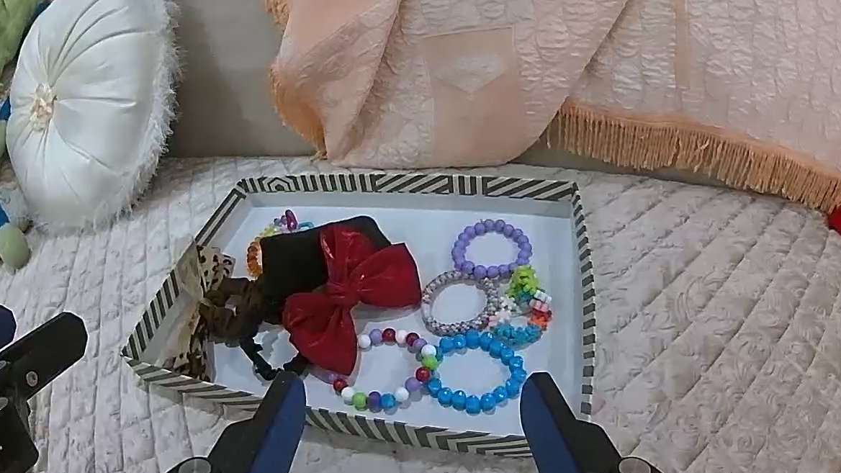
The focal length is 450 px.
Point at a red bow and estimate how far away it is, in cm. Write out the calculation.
Location: (364, 273)
Opposite edges: (320, 366), (377, 250)
Size in the image = sqrt((377 - 320)^2 + (366 - 250)^2) = 129 px
True size: about 9.1 cm
Depth = focal length * true size / size in the image = 450 * 9.1 / 129 = 31.7 cm
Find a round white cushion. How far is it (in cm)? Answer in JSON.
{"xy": [88, 127], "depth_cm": 42.2}
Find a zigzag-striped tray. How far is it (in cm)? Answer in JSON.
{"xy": [420, 211], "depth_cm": 40.0}
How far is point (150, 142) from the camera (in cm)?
45.2
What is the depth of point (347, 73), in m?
0.417
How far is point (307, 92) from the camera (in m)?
0.442
